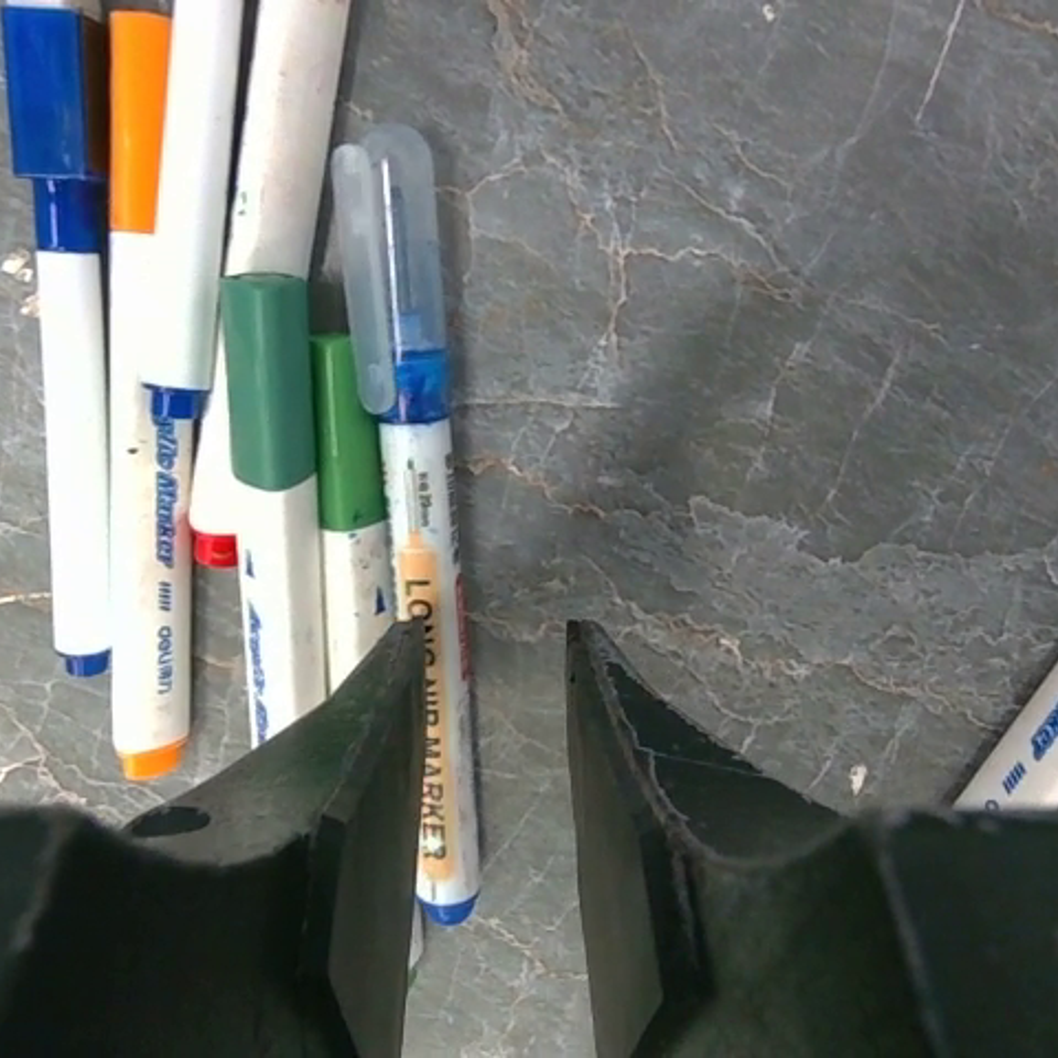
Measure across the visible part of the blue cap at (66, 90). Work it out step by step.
True size ≈ 1.3 cm
Edge pixels: (7, 96), (101, 88)
Apparent size = √((101 - 7)² + (96 - 88)²) = 94 px
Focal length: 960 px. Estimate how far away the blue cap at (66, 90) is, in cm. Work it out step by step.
Distance = focal length · true size / apparent size = 960 · 1.3 / 94 = 13.3 cm
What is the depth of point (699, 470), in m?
0.157
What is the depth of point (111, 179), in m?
0.140
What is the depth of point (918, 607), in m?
0.161
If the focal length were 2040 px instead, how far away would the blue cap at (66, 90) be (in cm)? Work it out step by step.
Distance = focal length · true size / apparent size = 2040 · 1.3 / 94 = 28.2 cm
